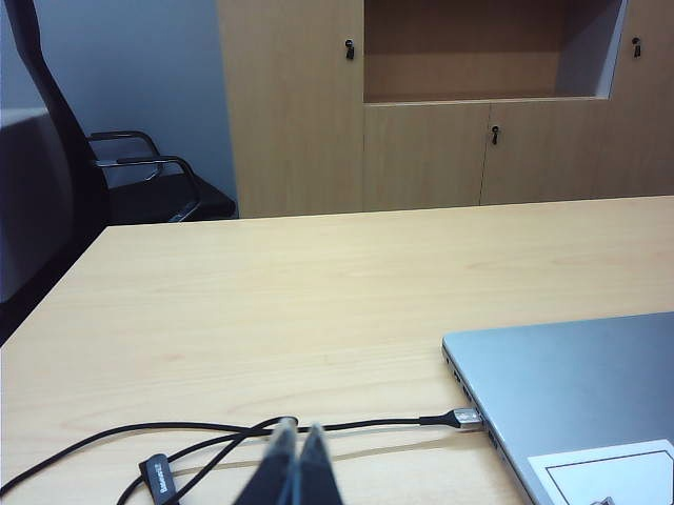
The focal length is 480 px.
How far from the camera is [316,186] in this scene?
1931mm

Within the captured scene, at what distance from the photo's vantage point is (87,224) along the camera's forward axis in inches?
68.92

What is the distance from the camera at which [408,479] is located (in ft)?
0.96

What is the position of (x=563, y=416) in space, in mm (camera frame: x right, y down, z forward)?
(141, 105, 310)

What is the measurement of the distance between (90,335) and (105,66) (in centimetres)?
202.3

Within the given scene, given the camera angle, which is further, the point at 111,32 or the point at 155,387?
the point at 111,32

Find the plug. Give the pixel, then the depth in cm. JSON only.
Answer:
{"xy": [468, 419], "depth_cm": 31.8}

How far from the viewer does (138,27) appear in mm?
2035

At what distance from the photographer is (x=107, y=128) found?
85.82 inches

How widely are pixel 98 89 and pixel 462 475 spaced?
231.9cm

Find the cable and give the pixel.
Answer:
[210,425]

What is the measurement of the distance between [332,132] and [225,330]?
150.5 cm

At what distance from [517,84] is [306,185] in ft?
3.92

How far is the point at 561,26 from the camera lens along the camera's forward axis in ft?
7.34

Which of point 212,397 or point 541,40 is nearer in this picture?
point 212,397

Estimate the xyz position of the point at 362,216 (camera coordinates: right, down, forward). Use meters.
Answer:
(0.026, -0.058, 0.737)

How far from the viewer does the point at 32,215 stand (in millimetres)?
1856

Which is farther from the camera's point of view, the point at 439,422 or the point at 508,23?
the point at 508,23

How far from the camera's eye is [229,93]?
174.0cm
